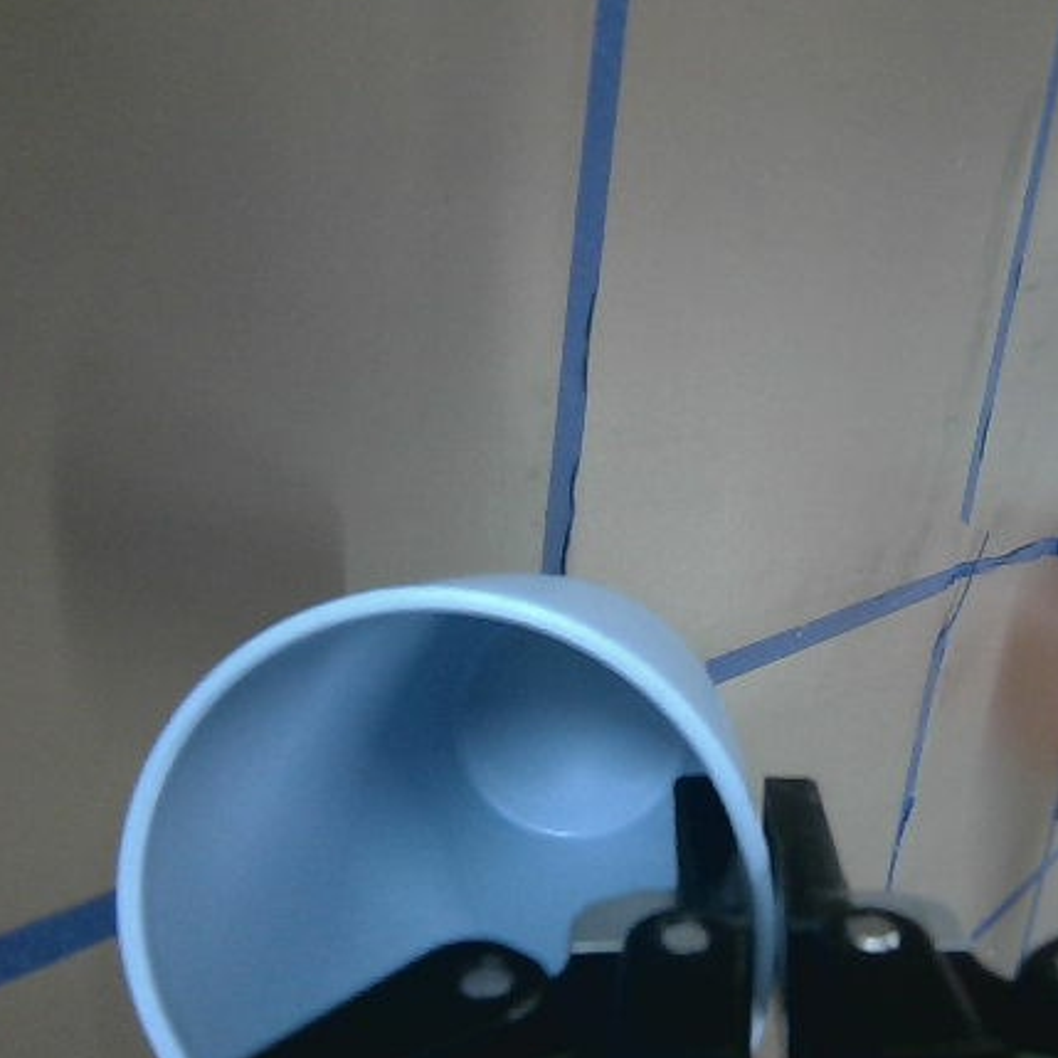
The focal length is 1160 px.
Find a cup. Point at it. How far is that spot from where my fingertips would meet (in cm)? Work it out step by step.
Where the fingertips would meet: at (749, 845), depth ~ 15.9 cm
Cup: at (418, 768), depth ~ 21.6 cm
Forward = object depth - fingertip depth = 21.6 - 15.9 = 5.7 cm
Right of the fingertips ~ -5.8 cm
Down from the fingertips ~ -0.1 cm
Straight-line distance = sqrt(forward**2 + right**2 + down**2) = sqrt(5.7**2 + (-5.8)**2 + (-0.1)**2) = 8.1 cm
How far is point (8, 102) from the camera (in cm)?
15.6
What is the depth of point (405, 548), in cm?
23.8
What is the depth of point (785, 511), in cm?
35.4
